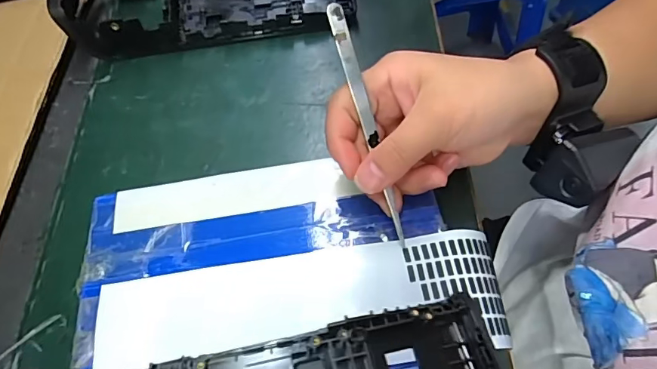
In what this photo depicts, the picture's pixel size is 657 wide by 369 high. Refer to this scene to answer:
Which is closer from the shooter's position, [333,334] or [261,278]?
[333,334]

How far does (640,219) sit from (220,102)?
26.4cm

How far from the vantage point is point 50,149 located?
31.6 cm

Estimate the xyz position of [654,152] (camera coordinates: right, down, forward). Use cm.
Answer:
(15.8, -1.5, 21.8)

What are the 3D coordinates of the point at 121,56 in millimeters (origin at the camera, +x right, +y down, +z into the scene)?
(-159, -98, 351)

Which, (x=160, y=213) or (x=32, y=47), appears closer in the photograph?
(x=160, y=213)

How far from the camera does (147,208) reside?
0.914ft

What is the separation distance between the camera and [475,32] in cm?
129.2

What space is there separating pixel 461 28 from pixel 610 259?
3.867 feet

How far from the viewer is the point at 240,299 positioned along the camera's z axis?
24.1 cm

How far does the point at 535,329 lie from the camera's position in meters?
0.308

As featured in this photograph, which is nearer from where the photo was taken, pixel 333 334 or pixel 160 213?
pixel 333 334

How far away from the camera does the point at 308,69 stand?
1.108 feet

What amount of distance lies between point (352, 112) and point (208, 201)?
106 mm

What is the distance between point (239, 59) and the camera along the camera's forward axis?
1.144ft

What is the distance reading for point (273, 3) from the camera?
1.200ft

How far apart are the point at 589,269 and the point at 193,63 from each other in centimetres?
29.8

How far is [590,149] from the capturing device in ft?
0.862

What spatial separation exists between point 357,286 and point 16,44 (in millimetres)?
320

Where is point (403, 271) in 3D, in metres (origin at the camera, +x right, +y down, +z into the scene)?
(0.041, 0.047, 0.242)

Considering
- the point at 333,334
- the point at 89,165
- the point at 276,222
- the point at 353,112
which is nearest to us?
the point at 333,334

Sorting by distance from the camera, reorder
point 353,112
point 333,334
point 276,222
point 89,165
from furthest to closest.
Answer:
point 89,165
point 276,222
point 353,112
point 333,334

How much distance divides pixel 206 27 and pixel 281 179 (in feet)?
0.500
